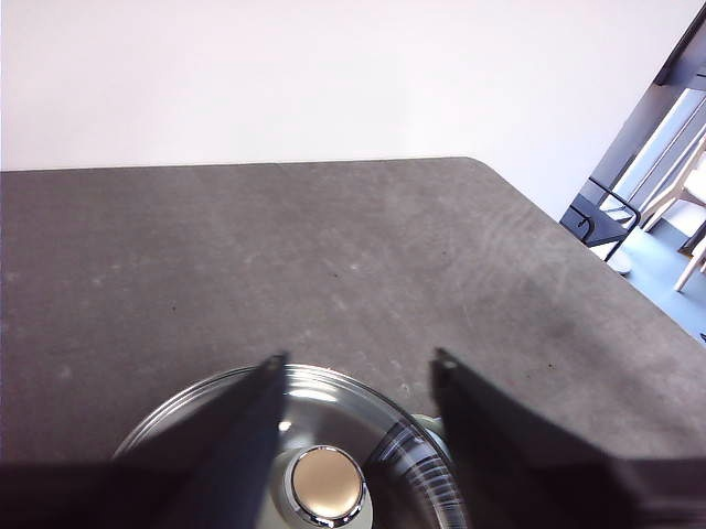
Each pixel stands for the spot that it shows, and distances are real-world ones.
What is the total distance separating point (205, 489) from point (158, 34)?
670 mm

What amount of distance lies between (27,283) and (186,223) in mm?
209

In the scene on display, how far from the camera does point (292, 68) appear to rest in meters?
0.765

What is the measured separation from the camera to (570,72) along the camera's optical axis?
120.3 centimetres

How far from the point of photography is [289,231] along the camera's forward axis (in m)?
0.751

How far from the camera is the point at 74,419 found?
442 millimetres

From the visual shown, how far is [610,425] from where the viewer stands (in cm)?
66.7

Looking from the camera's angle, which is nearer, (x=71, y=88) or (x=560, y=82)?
(x=71, y=88)

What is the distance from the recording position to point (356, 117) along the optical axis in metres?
0.916

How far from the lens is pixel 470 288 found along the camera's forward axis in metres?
0.800

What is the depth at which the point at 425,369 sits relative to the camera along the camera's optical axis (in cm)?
63.2

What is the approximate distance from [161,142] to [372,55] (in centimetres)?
36.8

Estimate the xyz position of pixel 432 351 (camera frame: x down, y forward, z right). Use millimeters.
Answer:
(114, 661, 95)

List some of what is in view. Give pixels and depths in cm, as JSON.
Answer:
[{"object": "lid", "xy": [365, 424], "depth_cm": 39.5}, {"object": "knob", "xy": [327, 484], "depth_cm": 26.8}]

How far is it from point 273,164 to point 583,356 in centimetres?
59.7

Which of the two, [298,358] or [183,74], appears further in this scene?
[183,74]

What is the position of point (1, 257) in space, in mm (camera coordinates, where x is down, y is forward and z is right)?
(-9, 546, -391)

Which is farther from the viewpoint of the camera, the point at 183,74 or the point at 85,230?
the point at 183,74
